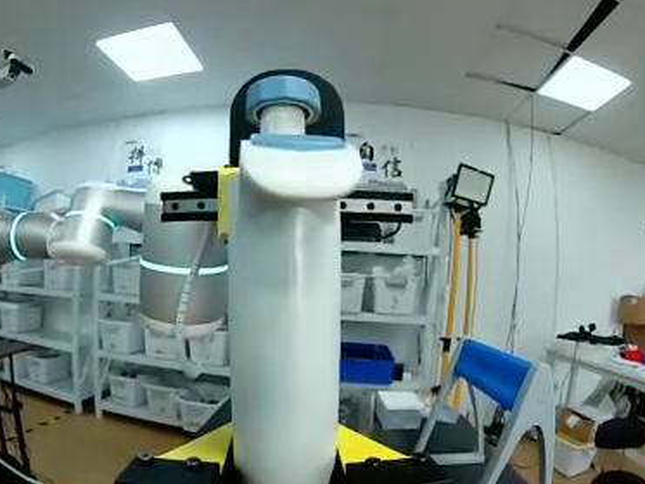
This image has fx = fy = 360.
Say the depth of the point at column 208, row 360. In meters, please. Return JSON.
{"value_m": 2.20}
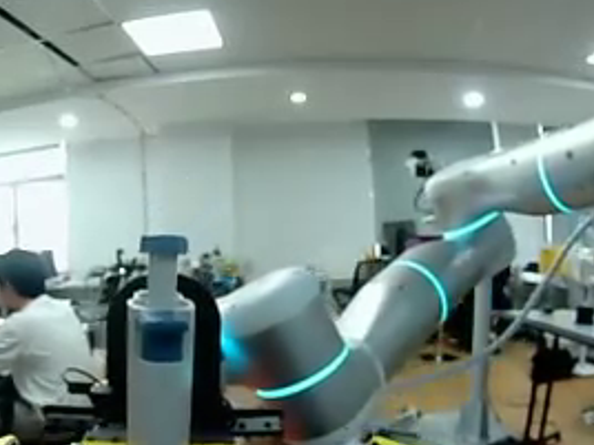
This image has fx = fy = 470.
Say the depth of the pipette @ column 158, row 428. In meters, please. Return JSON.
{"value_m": 0.14}
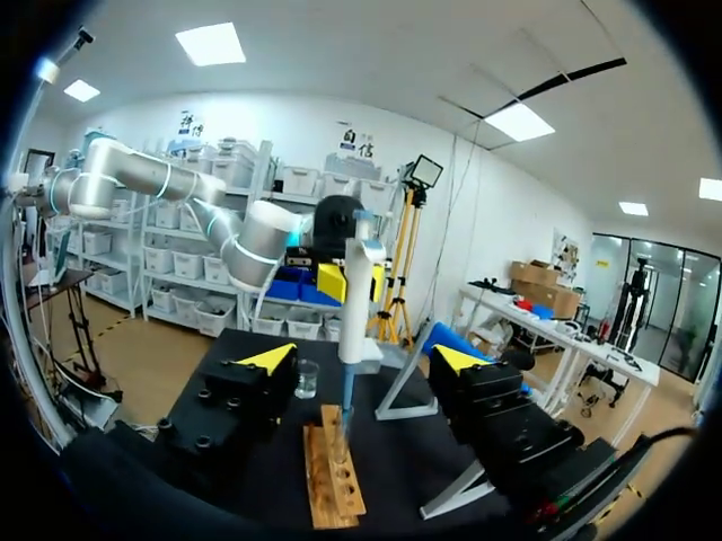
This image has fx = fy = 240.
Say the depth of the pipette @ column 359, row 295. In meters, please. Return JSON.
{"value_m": 0.20}
